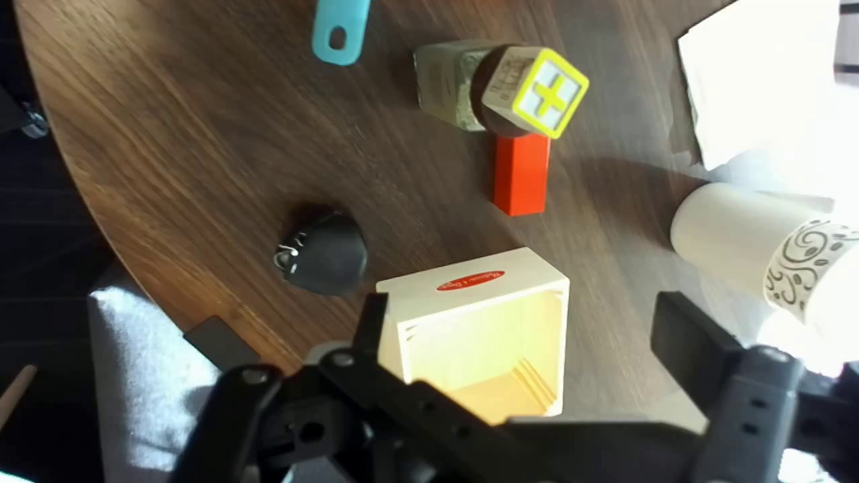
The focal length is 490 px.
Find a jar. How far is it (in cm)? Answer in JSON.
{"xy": [443, 84], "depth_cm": 27.9}
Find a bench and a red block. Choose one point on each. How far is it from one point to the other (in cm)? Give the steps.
Bench: at (402, 168), depth ≈ 35.0 cm
Red block: at (520, 178), depth ≈ 34.9 cm
Gap across the image ≈ 8.4 cm
Depth gap = 35.0 − 34.9 = 0.1 cm
Distance = √(gap across the image² + depth gap²) = √(8.4² + 0.1²) = 8.4 cm
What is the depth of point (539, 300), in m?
0.401
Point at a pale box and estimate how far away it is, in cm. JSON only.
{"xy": [517, 272], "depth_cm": 37.7}
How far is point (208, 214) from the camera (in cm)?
31.8
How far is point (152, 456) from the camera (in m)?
1.093
